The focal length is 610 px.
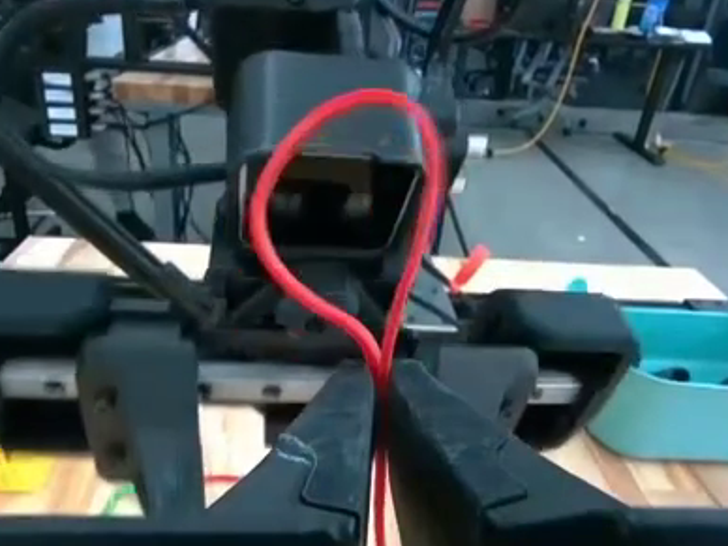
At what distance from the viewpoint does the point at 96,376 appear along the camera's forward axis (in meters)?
0.142

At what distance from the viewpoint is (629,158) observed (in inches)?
164.43

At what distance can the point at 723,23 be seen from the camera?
449.6 centimetres

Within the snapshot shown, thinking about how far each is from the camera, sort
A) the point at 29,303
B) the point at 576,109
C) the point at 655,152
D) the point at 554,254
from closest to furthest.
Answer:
the point at 29,303, the point at 554,254, the point at 655,152, the point at 576,109

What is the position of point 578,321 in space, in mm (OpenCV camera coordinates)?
(59, 14, 173)

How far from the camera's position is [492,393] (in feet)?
0.527

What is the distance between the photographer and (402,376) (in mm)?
97

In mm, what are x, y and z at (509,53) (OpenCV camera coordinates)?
(998, -1517, 4319)

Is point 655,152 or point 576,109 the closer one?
point 655,152

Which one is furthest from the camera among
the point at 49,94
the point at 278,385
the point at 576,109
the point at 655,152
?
the point at 576,109

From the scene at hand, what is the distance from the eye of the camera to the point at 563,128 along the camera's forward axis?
14.773 ft

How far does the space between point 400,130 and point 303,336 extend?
0.064m

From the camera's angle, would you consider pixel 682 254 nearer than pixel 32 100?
No

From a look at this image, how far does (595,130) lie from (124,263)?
4.558 m

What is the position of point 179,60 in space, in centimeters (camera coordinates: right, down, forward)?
(-47.6, -54.4, 155.2)

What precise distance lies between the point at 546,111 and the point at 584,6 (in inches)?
31.95

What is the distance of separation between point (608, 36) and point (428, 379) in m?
4.129

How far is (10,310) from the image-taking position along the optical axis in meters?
0.145

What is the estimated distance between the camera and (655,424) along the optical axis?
41.1 centimetres

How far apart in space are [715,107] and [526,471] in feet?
18.237

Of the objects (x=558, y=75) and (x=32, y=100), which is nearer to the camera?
(x=32, y=100)

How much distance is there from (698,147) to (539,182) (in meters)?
1.646

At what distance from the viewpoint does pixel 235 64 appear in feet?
0.631
